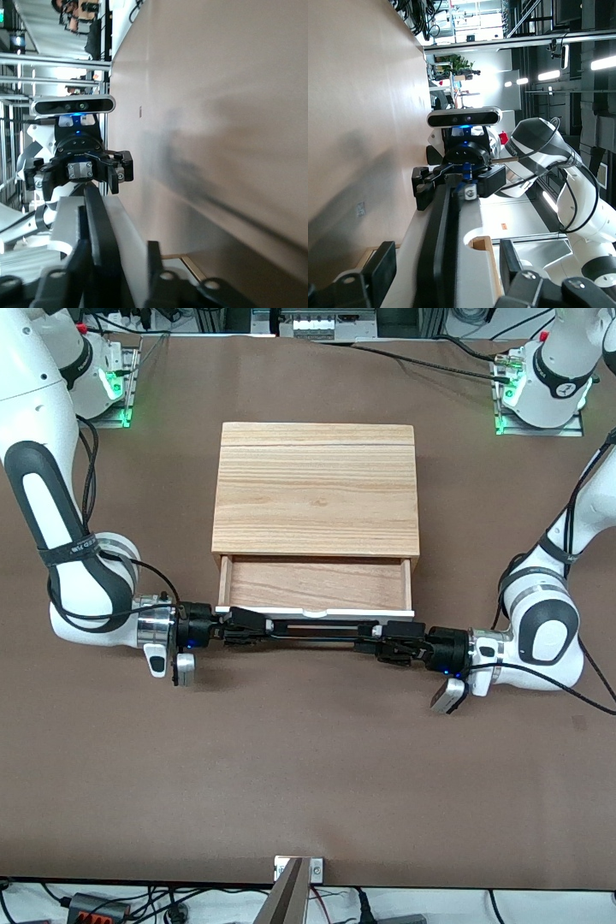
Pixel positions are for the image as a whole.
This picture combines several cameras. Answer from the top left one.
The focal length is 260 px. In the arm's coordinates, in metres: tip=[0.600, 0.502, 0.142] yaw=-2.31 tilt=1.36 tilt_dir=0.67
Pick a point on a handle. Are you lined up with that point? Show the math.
Handle: at (95, 220)
Spot straight below the gripper: (303, 238)
Gap right in the image ≈ 0.006 m (measured in the arm's xy plane; from this camera angle, the point appears left of the landing spot)
Gap up in the image ≈ 0.024 m
Image right, in the arm's axes = (cos(yaw), sin(yaw)) = (cos(-2.31), sin(-2.31)) = (-0.674, -0.739)
Image up, in the arm's axes = (-sin(yaw), cos(yaw)) = (0.739, -0.674)
Move = gap right · image right + gap up · image up = 0.006 · (-0.674, -0.739) + 0.024 · (0.739, -0.674) = (0.014, -0.021) m
New position = tip + move = (0.600, 0.502) + (0.014, -0.021) = (0.614, 0.481) m
Distance to move = √(0.014² + (-0.021)²) = 0.025 m
Lined up (within 0.02 m)? 0.025 ≥ 0.02, so no
